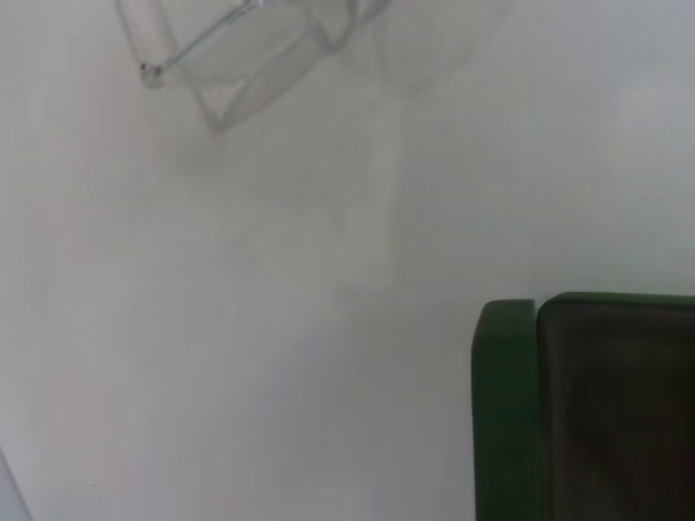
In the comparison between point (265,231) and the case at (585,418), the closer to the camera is the case at (585,418).
